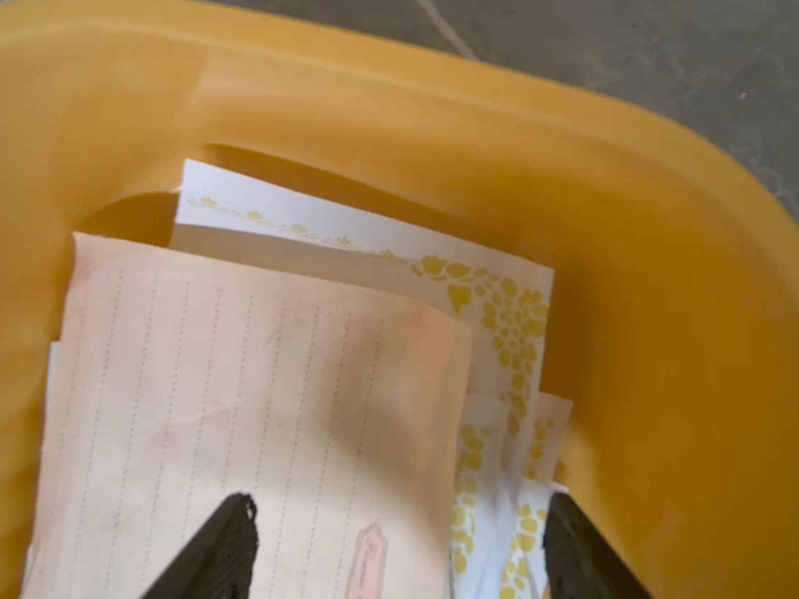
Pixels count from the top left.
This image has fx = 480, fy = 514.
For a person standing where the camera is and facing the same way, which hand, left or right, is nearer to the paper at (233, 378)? Left
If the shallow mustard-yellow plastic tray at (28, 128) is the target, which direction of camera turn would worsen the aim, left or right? Right
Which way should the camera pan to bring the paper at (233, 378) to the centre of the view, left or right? Left
